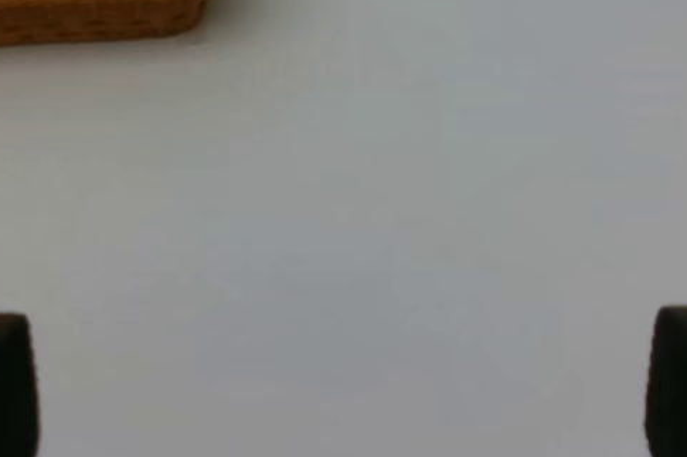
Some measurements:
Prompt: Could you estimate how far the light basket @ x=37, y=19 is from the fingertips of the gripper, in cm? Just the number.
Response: 42.6

